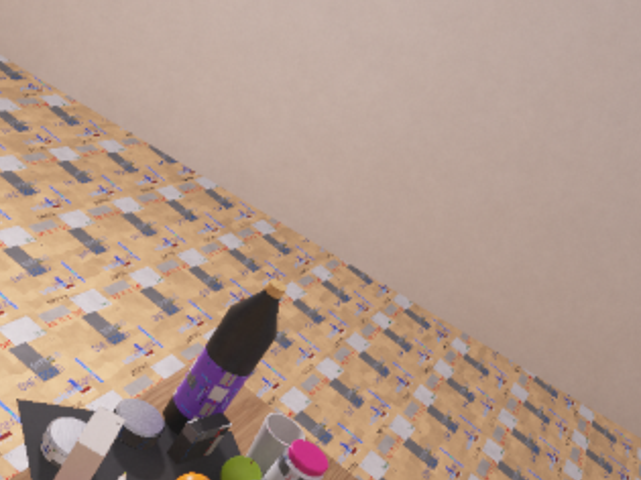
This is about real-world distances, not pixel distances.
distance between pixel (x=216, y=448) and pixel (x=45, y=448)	1 foot.
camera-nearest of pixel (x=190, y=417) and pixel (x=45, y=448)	Pixel (x=45, y=448).
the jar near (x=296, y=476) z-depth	4 feet.
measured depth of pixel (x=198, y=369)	4 feet.
